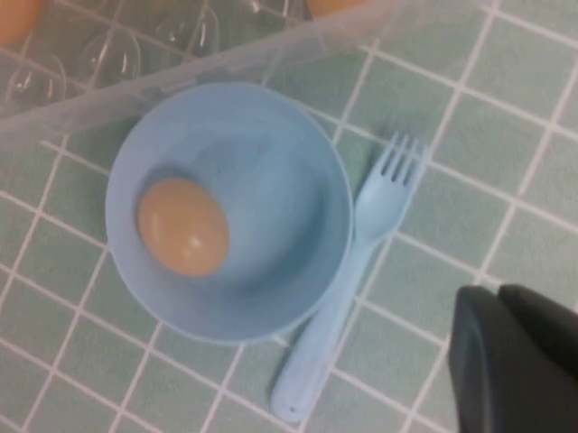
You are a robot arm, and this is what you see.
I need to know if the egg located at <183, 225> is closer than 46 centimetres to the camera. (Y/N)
Y
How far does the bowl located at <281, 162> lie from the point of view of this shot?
29.6 centimetres
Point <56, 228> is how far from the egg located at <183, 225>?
10.0 centimetres
